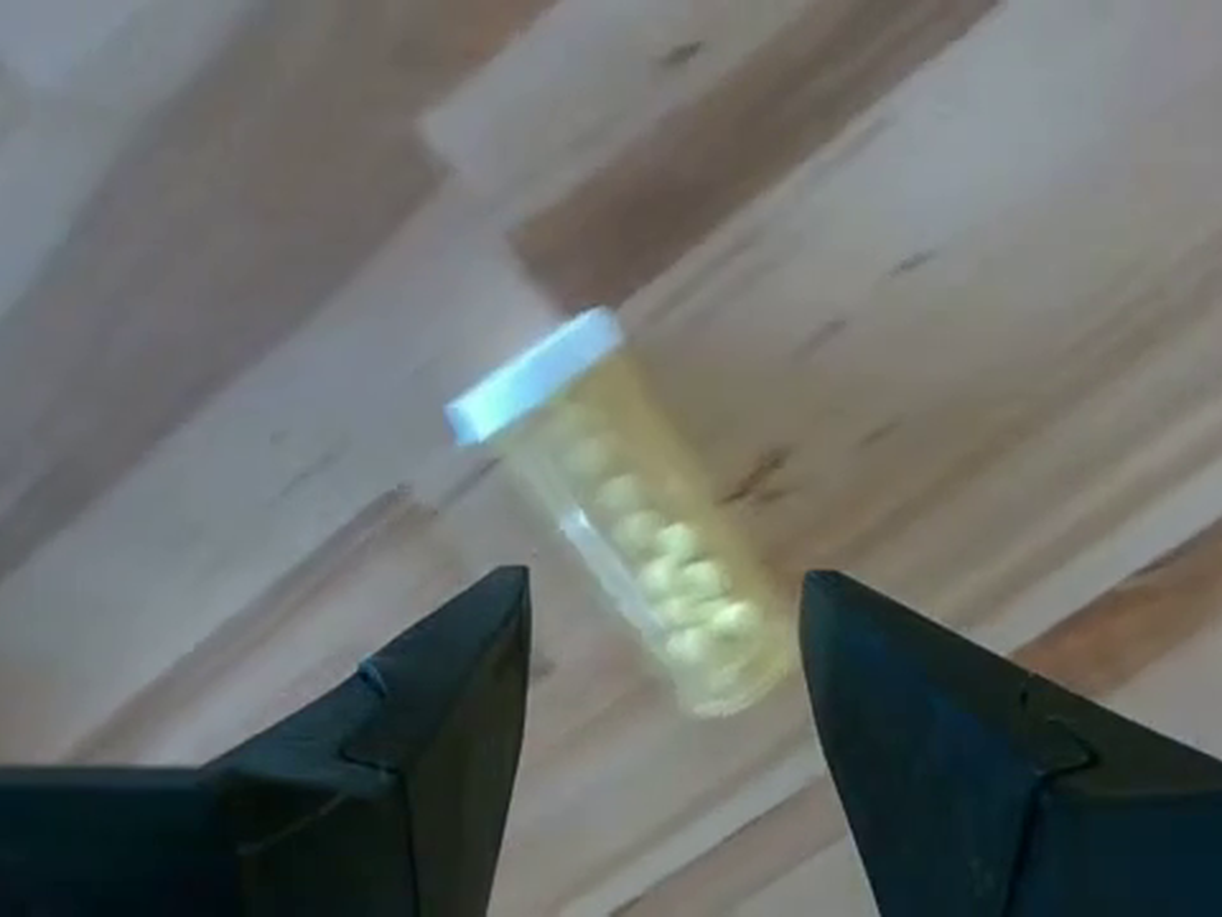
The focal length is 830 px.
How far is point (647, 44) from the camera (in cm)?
13.6
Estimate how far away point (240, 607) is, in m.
0.162
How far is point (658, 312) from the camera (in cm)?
14.4
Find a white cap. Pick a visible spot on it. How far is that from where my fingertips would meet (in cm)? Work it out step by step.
Where the fingertips would meet: pixel (682, 609), depth ≈ 11.0 cm
White cap: pixel (533, 378), depth ≈ 14.4 cm
Forward = object depth - fingertip depth = 14.4 - 11.0 = 3.4 cm
Right of the fingertips ≈ -2.3 cm
Down from the fingertips ≈ -3.4 cm
Distance = √(forward² + right² + down²) = √(3.4² + (-2.3)² + (-3.4)²) = 5.3 cm
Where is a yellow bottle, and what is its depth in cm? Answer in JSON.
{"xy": [640, 551], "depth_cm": 14.7}
